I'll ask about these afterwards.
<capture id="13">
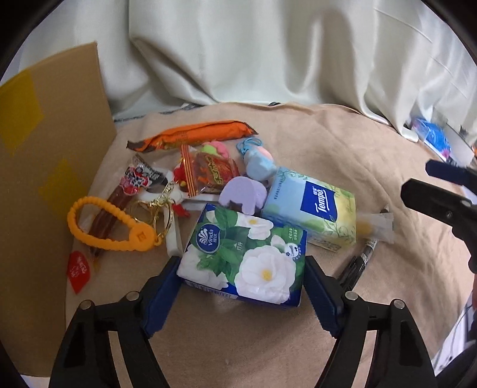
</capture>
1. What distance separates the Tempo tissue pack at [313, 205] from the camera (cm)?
~12.3cm.
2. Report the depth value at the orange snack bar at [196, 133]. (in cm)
~17.2cm.
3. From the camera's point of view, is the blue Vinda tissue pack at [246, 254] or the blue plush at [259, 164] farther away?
The blue plush.
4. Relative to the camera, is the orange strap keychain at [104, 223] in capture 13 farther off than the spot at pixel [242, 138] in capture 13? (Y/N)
N.
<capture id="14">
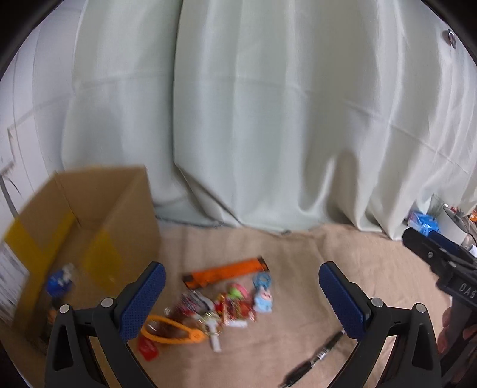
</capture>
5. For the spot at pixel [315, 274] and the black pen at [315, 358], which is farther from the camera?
The spot at pixel [315, 274].
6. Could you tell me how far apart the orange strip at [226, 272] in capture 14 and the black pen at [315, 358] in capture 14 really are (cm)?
~20.0cm.
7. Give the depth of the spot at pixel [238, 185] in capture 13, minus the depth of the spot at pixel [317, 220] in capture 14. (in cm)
-31.9cm.
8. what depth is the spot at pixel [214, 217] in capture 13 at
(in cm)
~11.2cm.
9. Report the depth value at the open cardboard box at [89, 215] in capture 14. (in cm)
~29.3cm.
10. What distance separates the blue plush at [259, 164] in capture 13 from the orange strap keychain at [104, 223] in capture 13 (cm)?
~14.1cm.
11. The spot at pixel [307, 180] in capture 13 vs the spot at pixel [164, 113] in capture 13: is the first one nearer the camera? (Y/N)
Y.
